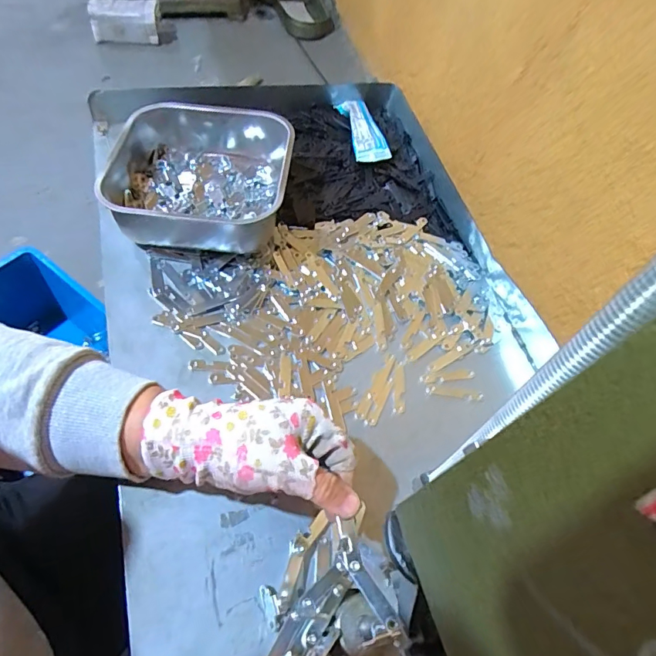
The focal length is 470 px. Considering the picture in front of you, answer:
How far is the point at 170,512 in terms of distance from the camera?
0.334 metres

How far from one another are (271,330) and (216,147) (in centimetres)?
24.0

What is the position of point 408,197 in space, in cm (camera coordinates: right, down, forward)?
(9.2, -15.3, 57.2)

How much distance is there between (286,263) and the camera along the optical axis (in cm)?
48.6

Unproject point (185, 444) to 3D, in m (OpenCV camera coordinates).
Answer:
(-0.091, 0.073, 0.283)

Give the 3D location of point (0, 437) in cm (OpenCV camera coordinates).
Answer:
(-21.3, 7.1, 28.1)

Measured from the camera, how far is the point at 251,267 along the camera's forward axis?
1.558ft

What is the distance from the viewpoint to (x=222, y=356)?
417 millimetres

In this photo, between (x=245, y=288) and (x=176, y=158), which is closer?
(x=245, y=288)

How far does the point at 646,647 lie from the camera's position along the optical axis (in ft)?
0.224

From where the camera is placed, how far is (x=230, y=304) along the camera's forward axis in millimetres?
444

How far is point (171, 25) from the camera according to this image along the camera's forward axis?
2.084 meters

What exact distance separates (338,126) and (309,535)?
49.7 cm

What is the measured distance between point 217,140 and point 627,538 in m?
0.555

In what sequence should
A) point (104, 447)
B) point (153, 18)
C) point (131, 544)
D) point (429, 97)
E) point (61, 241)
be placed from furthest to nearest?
1. point (153, 18)
2. point (429, 97)
3. point (61, 241)
4. point (131, 544)
5. point (104, 447)

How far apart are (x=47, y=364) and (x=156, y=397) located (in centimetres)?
7.4

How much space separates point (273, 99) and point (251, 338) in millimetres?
330

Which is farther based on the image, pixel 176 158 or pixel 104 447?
pixel 176 158

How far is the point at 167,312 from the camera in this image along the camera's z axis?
1.412 ft

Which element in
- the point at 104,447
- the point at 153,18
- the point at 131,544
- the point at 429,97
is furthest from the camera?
the point at 153,18

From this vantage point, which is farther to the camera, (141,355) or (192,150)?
(192,150)

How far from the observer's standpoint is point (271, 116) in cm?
51.8

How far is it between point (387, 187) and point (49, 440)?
0.446 m
